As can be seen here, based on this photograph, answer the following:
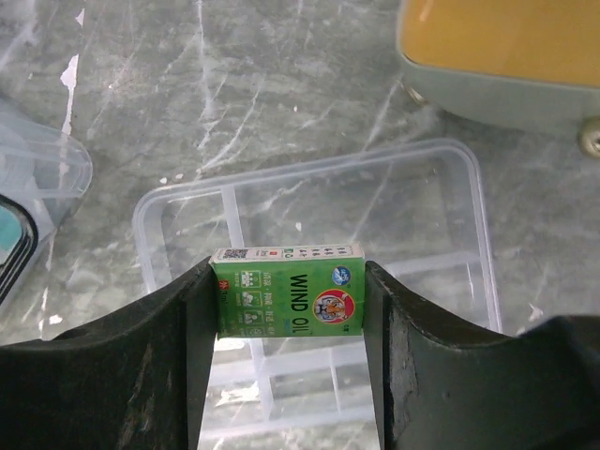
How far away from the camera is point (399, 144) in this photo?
0.234 meters

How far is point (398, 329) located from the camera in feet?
0.283

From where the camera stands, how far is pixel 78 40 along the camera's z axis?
0.776 ft

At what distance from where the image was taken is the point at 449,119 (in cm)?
23.3

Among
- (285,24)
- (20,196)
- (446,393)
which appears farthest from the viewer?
(285,24)

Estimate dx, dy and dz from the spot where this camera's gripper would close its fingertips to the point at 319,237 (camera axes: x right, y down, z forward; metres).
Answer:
(0.011, -0.007, 0.090)

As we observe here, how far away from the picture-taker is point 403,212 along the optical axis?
23.7cm

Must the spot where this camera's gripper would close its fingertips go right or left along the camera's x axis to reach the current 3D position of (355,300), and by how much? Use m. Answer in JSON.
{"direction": "right", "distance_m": 0.020}

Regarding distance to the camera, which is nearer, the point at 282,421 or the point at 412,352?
the point at 412,352

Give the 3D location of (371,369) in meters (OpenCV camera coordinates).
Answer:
(0.021, 0.049, 0.121)

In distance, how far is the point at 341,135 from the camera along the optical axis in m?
0.235

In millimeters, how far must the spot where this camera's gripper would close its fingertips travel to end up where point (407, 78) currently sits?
92

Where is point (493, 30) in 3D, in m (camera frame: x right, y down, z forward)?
(0.057, -0.059, 0.112)

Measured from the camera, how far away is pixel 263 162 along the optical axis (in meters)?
0.238

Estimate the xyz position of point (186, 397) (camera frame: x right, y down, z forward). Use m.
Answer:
(-0.032, 0.047, 0.098)

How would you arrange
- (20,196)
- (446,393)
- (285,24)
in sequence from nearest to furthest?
(446,393) < (20,196) < (285,24)

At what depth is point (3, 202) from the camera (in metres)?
0.164

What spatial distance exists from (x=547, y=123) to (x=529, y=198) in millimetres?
62

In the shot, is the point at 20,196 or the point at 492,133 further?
the point at 492,133

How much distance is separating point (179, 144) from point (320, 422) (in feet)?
0.678

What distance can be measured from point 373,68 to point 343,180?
73 millimetres

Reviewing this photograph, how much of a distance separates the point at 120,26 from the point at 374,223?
0.680 feet

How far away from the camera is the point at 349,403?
24.6 centimetres

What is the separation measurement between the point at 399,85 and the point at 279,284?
0.538 feet

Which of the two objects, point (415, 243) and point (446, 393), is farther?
point (415, 243)

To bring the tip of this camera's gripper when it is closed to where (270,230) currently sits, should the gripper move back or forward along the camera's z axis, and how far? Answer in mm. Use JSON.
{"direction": "forward", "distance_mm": 91}
